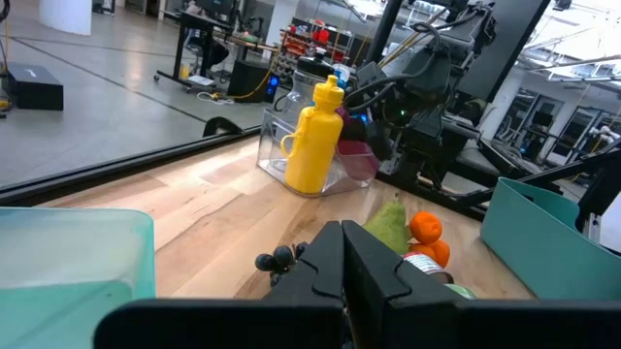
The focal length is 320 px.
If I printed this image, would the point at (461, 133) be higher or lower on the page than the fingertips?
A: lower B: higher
B
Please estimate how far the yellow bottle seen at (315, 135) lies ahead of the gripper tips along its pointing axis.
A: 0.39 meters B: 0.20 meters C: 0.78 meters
A
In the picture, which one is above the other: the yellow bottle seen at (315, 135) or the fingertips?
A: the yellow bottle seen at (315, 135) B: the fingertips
A
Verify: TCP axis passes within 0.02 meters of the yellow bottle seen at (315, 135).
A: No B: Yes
A
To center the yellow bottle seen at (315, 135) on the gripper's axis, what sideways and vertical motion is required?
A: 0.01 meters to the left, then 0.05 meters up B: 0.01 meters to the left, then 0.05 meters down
B
